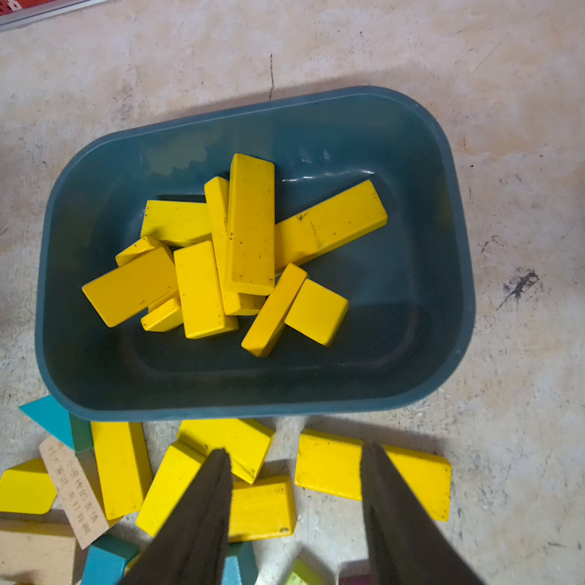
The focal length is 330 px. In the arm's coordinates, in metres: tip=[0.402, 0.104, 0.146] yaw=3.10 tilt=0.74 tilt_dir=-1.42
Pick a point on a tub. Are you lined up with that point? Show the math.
Tub: pixel (326, 400)
Going straight down, the gripper lands at: (327, 421)
Gap right in the picture ≈ 0.005 m
Gap up in the picture ≈ 0.016 m
Picture right, in the arm's axes = (cos(yaw), sin(yaw)) = (cos(3.10), sin(3.10)) = (-0.999, 0.042)
Picture up, in the arm's axes = (-sin(yaw), cos(yaw)) = (-0.042, -0.999)
Move = gap right · picture right + gap up · picture up = 0.005 · (-0.999, 0.042) + 0.016 · (-0.042, -0.999) = (-0.006, -0.016) m
Target = tip + move = (0.402, 0.104) + (-0.006, -0.016) = (0.396, 0.088) m
Distance to move = √((-0.006)² + (-0.016)²) = 0.017 m
Lined up (within 0.02 m)? 0.017 < 0.02, so yes
